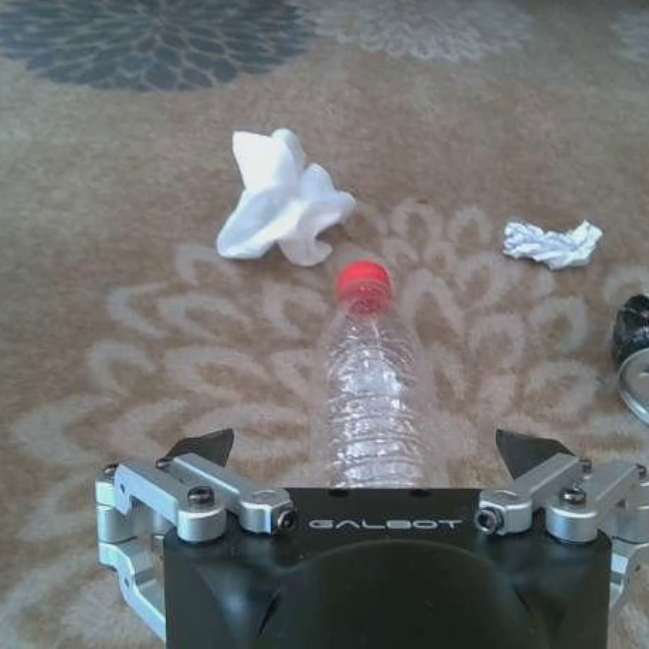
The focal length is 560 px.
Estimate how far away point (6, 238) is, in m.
0.391
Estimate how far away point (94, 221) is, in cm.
41.0
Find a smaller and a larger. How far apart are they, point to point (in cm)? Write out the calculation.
Smaller: pixel (551, 243), depth ~ 40.1 cm
Larger: pixel (278, 200), depth ~ 37.6 cm
Gap in the image plane ~ 19.7 cm
Depth gap = 40.1 - 37.6 = 2.5 cm
Total distance = sqrt(gap in the image plane**2 + depth gap**2) = sqrt(19.7**2 + 2.5**2) = 19.9 cm
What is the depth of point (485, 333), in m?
0.361
